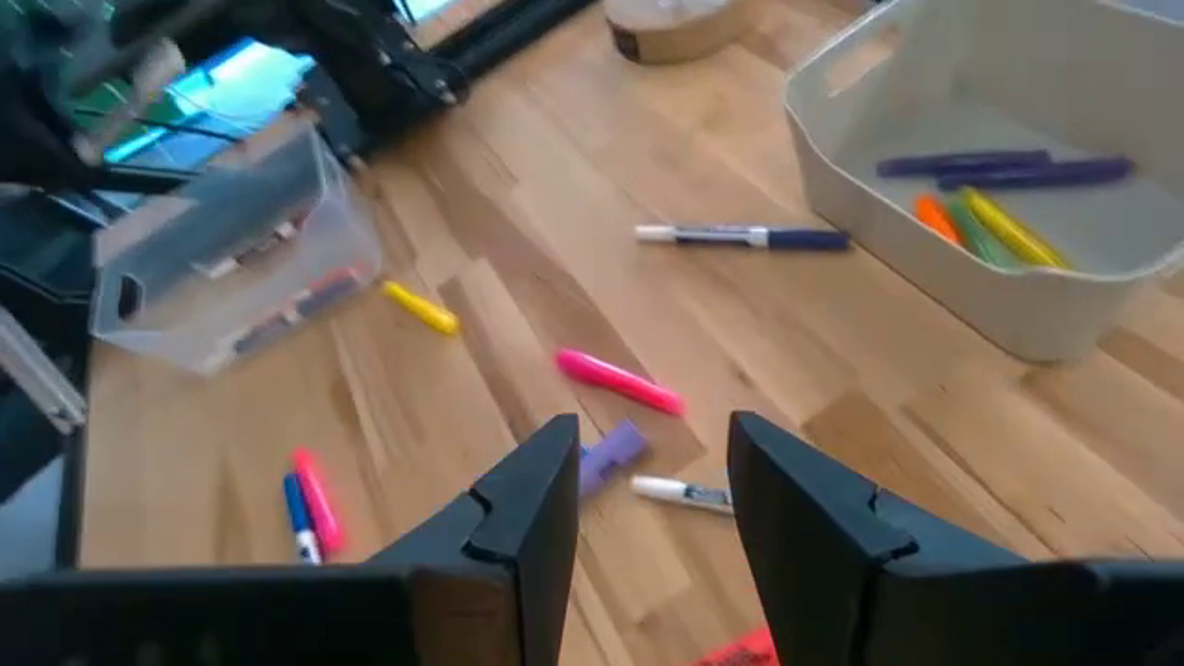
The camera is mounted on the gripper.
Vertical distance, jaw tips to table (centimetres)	20
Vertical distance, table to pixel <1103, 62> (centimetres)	6
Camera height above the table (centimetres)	30
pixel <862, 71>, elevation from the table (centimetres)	5
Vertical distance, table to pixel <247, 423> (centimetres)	0
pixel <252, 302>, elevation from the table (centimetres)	4
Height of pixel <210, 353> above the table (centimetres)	2
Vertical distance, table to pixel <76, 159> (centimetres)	17
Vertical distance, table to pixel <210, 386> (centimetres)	0
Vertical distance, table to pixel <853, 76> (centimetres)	5
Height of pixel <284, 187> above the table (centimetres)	2
